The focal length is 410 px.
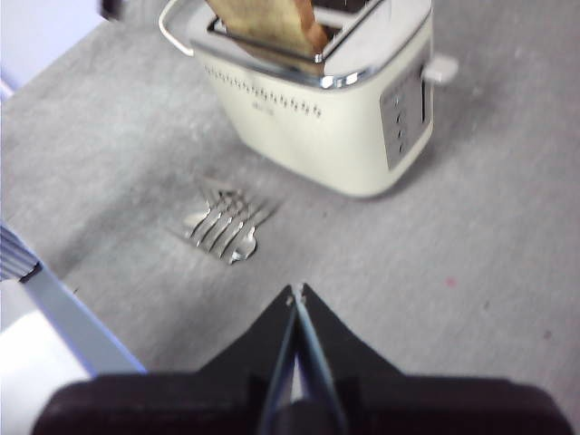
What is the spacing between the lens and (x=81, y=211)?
590 mm

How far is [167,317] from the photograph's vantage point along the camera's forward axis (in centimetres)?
46.1

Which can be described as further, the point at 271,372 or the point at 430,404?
the point at 271,372

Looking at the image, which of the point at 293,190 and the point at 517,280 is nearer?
the point at 517,280

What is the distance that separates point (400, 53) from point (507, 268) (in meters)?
0.224

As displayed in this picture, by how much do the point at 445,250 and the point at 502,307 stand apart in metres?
0.074

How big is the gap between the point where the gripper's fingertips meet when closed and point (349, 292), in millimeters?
306

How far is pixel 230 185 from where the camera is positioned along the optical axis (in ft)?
1.784

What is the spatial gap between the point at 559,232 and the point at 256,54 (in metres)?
0.336

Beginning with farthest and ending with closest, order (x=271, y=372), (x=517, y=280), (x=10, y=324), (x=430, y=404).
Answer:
(x=10, y=324) > (x=517, y=280) > (x=271, y=372) > (x=430, y=404)

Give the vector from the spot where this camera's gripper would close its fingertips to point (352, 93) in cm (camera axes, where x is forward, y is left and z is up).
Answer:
(21.6, -4.5, 13.1)

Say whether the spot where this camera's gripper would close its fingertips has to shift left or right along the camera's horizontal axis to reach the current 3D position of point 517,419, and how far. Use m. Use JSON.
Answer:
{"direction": "right", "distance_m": 0.028}

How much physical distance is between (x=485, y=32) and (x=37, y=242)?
2.283 ft

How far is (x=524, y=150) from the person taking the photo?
457 millimetres

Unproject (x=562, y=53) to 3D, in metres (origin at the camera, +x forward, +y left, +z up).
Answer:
(0.518, -0.336, 0.206)

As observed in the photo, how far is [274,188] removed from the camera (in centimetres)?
52.0

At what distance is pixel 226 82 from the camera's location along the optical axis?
0.437m

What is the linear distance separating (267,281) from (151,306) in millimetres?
141

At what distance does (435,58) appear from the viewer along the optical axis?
38.0 cm

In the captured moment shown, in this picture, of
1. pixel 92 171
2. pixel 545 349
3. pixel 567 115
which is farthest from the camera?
pixel 92 171

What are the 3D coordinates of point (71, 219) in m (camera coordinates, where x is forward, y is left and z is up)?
(0.585, 0.322, -0.005)

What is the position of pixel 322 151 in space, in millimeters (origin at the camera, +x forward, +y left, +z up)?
(418, -26, 66)

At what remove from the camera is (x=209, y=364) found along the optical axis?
82 mm

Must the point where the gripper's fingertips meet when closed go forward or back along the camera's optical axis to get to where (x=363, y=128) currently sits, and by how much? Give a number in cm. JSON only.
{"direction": "forward", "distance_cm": 24.7}

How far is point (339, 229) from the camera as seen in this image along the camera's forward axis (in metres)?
0.464

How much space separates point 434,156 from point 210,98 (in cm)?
36.7

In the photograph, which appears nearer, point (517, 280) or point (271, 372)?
point (271, 372)
